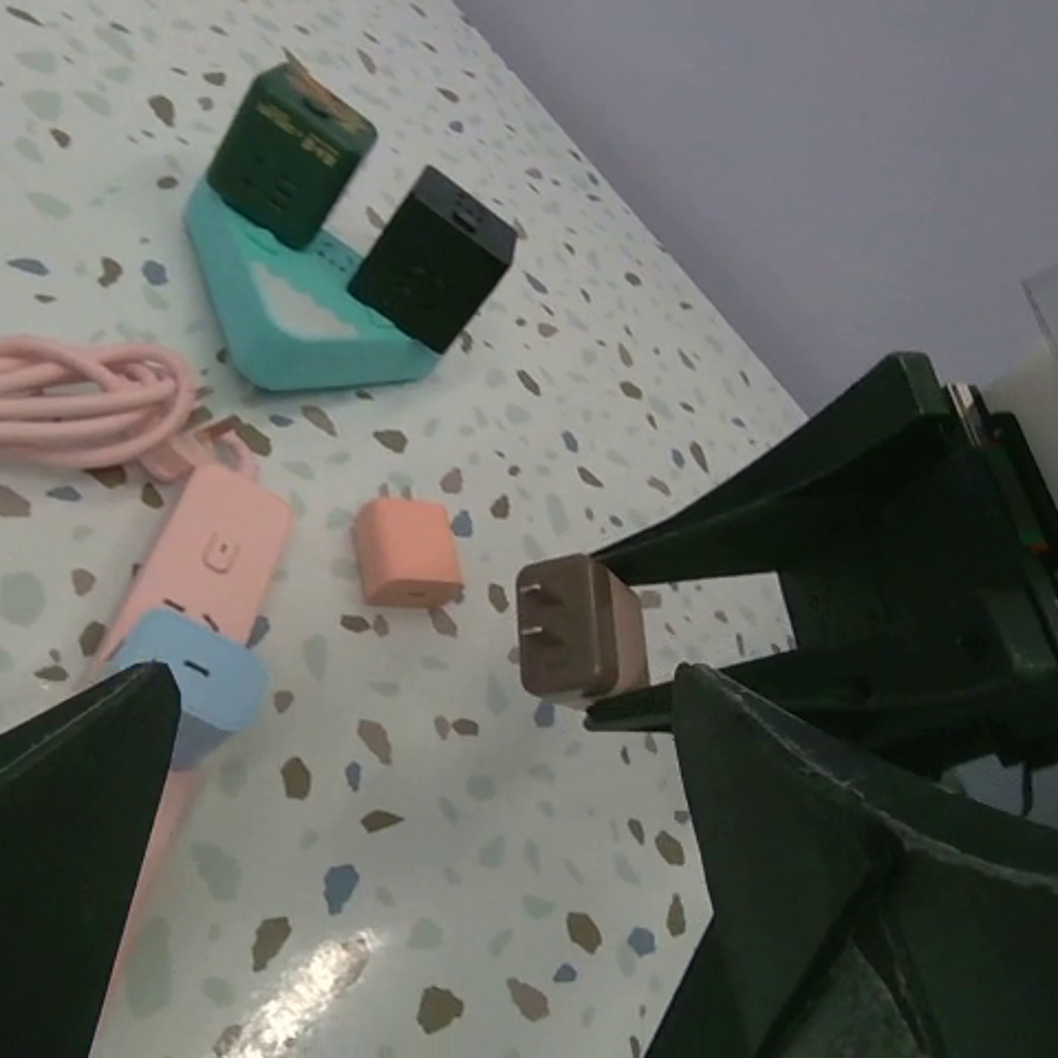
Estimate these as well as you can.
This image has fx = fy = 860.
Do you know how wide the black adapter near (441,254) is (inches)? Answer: 2.2 in
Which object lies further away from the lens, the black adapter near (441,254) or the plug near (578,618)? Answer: the black adapter
